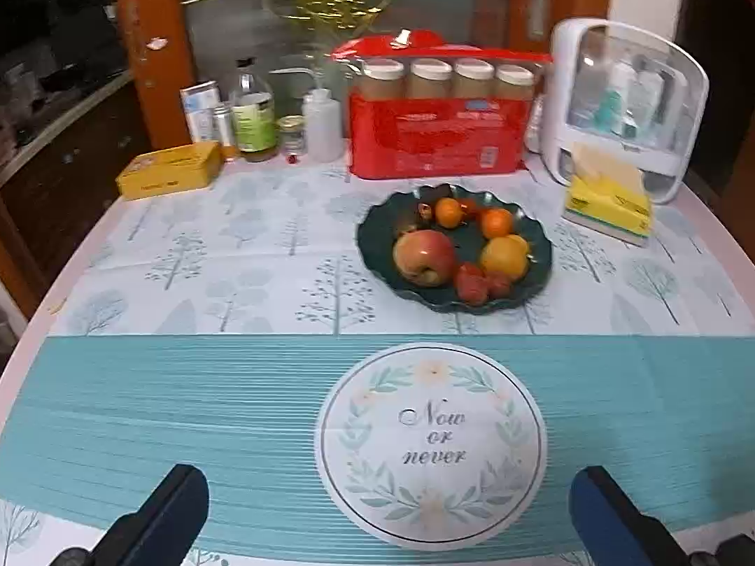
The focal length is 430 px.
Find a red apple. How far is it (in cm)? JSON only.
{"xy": [422, 257], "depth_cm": 43.4}
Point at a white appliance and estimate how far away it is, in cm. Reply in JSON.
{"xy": [625, 92], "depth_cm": 54.9}
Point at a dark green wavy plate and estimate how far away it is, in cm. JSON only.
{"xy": [376, 234], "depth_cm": 52.3}
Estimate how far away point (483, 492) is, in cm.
33.1
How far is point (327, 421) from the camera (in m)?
0.376
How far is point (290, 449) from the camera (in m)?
0.358
